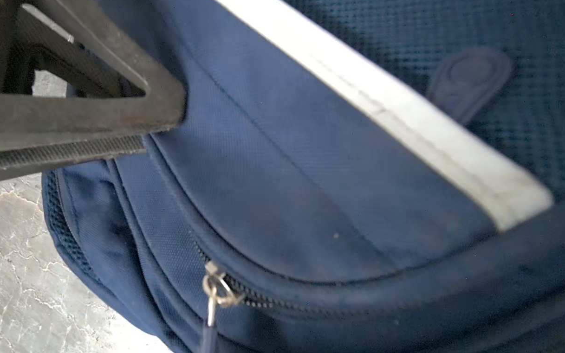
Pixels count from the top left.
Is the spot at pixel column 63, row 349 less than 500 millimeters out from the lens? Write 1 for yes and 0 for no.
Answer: 1
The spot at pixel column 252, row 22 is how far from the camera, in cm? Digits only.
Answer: 10
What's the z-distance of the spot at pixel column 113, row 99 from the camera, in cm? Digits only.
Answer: 10
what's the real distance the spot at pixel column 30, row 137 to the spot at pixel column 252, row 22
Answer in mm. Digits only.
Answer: 77
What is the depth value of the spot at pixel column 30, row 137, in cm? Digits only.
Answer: 8
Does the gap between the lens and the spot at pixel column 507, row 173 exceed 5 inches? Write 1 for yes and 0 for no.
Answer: 0
